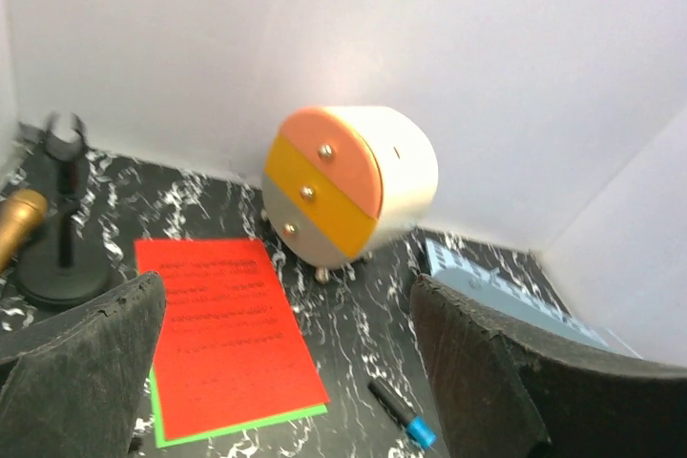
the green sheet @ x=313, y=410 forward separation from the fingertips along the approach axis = 7.8cm
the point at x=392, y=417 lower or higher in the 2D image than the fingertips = Lower
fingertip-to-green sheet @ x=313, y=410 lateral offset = Right: 2.8cm
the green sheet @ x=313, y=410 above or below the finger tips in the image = Below
